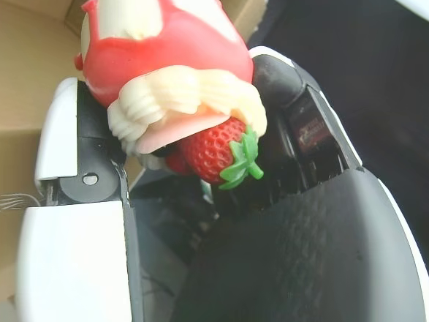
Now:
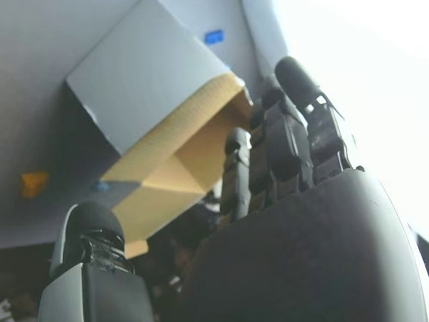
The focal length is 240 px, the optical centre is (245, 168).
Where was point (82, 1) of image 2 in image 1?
out of view
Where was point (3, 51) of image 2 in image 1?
out of view
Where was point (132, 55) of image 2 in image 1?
out of view
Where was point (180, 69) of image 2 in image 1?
out of view
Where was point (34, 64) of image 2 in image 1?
out of view
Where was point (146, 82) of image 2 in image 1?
out of view
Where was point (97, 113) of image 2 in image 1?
out of view
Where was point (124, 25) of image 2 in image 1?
out of view
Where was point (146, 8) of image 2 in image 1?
out of view
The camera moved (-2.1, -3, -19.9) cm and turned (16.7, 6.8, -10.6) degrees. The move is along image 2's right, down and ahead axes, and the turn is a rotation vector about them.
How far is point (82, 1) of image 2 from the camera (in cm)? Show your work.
Same point in image 1: out of view, so can't triangulate
Depth by eye: about 23.6 cm
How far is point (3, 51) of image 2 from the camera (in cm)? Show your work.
Same point in image 1: out of view, so can't triangulate
Depth by eye: about 22.1 cm
